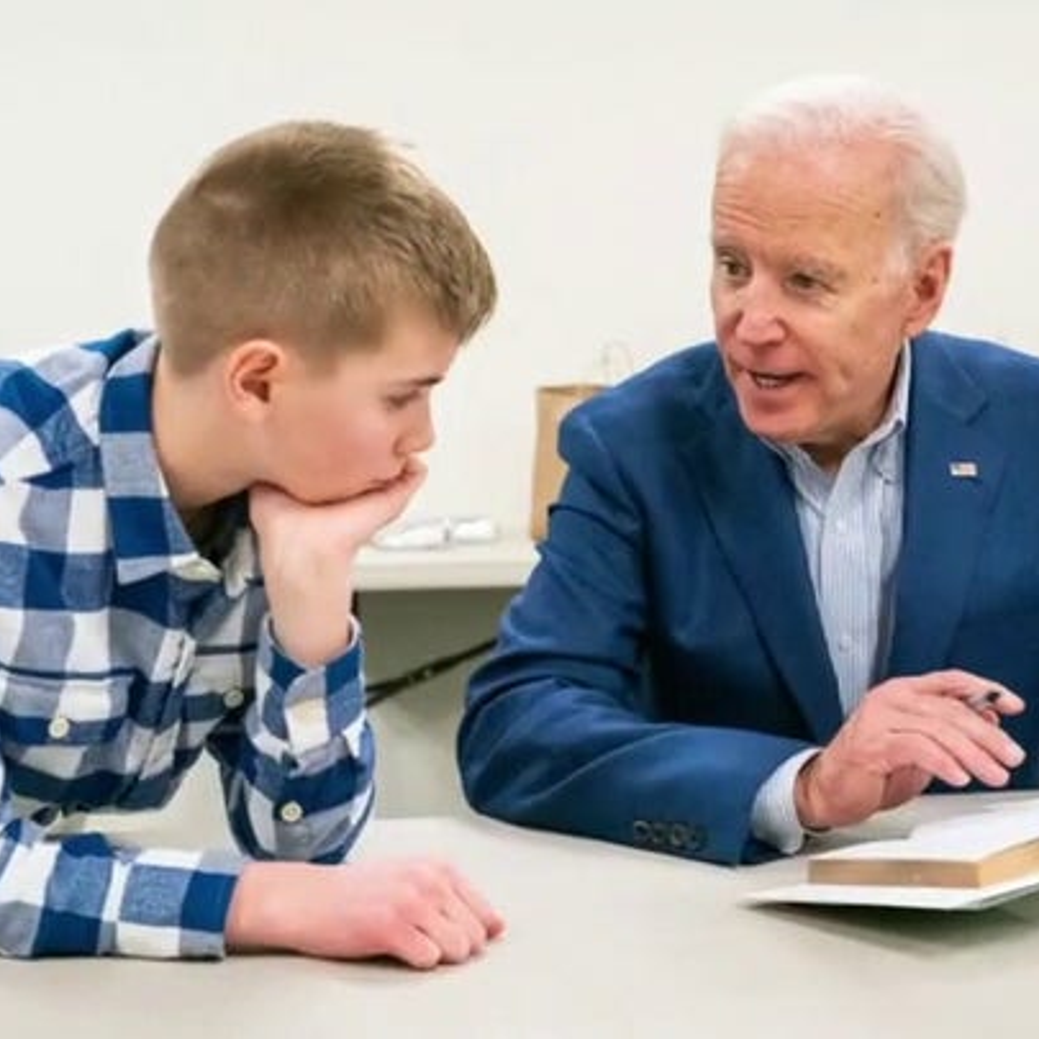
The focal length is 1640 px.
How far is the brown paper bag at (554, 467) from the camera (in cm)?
307.4
